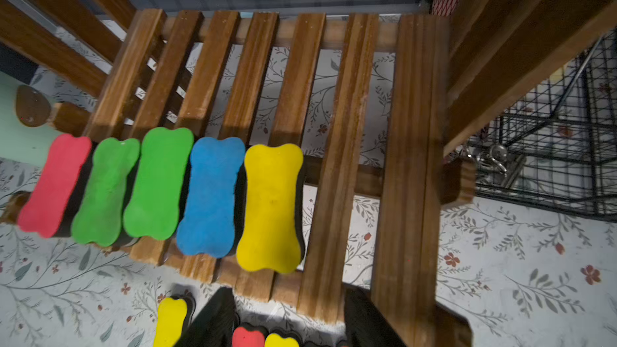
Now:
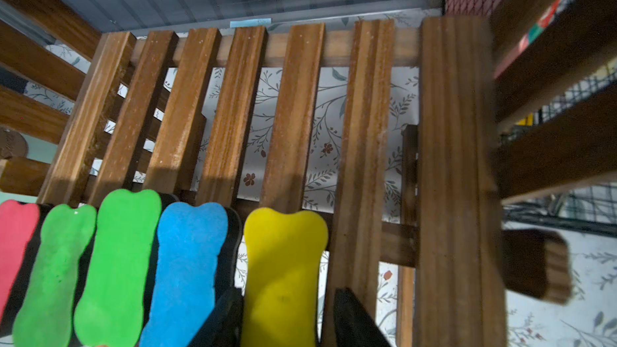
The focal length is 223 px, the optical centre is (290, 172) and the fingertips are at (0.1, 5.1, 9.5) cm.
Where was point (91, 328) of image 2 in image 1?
[137, 224]
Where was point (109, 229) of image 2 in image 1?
[151, 155]
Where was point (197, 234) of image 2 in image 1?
[222, 158]
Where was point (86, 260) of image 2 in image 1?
[132, 177]
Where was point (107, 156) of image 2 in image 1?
[142, 108]
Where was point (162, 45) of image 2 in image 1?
[190, 22]
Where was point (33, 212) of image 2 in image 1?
[85, 143]
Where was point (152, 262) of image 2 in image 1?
[186, 178]
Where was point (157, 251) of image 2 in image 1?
[190, 171]
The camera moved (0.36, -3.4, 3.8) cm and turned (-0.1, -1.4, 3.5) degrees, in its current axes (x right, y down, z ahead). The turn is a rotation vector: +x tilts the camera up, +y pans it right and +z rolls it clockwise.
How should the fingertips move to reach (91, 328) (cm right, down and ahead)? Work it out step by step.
Same point in image 1: (137, 224)
Lens distortion: small
Corrected for the turn = (137, 224) rotated by (0.1, 1.4, -3.5) degrees = (148, 232)
Disparity in y = 232 - 328 = -96 px
Pixels from centre = 232 - 172 = 60 px
Depth = (focal length * move down - pixels from centre * move ahead) / disparity = (223 * (-3.4) - 60 * 3.8) / (-96) = (-758.2 - 228) / (-96) = -986.2 / (-96) = 10.3 cm
Right of the camera: about -9.2 cm
Down from the camera: about 6.8 cm
Offset = (right, down, depth) - fingertips = (-9.2, 6.8, 10.3) - (0.1, 5.1, 9.5) = (-9.3, 1.7, 0.8) cm
If I closed now, would that point be between the fingertips? no
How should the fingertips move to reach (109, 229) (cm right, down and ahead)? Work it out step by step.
Same point in image 1: (151, 155)
Lens distortion: small, but non-square pixels can throw off triangulation
Depth: about 12.0 cm
Right of the camera: about -9.8 cm
Down from the camera: about 2.9 cm
Offset = (right, down, depth) - fingertips = (-9.8, 2.9, 12.0) - (0.1, 5.1, 9.5) = (-9.9, -2.2, 2.5) cm
If I closed now, would that point be between the fingertips? no
